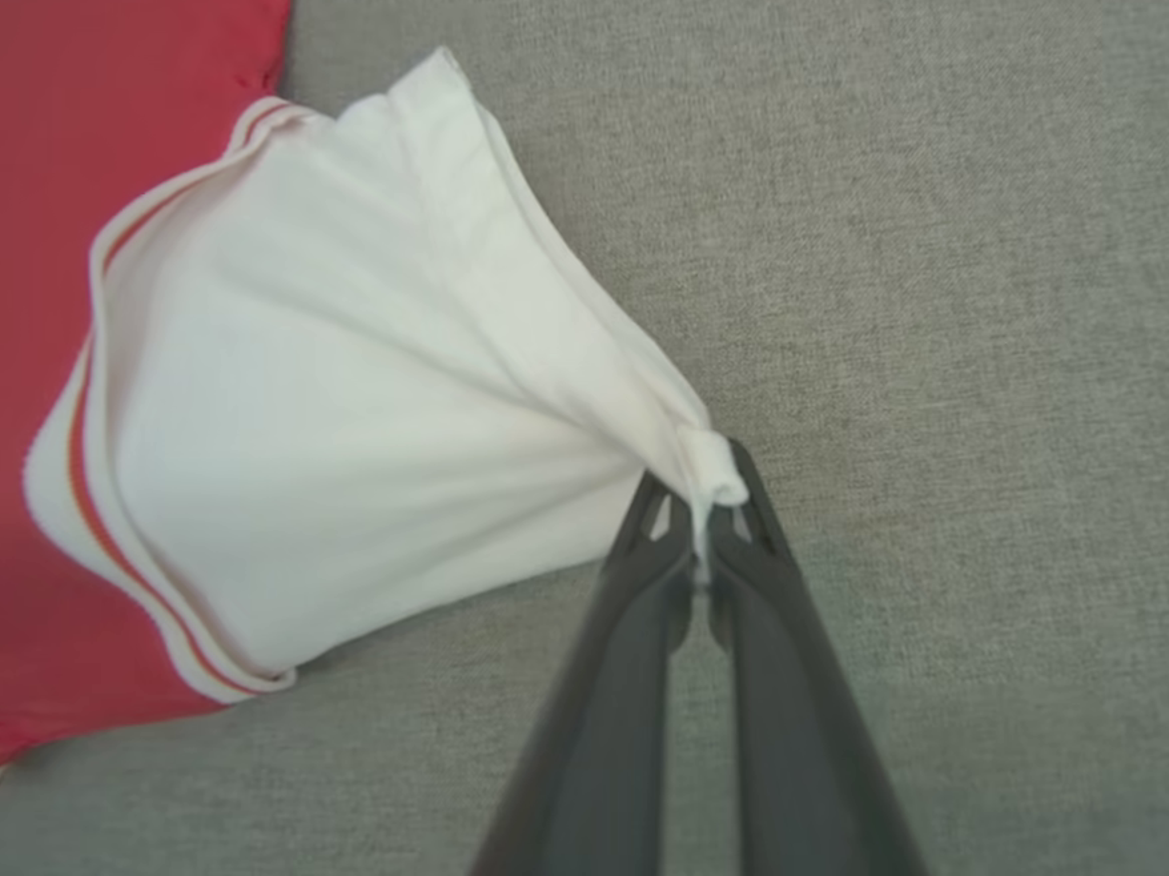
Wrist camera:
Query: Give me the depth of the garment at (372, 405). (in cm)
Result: Approx. 12.2cm
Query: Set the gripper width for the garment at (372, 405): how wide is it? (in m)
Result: Approx. 0.110m
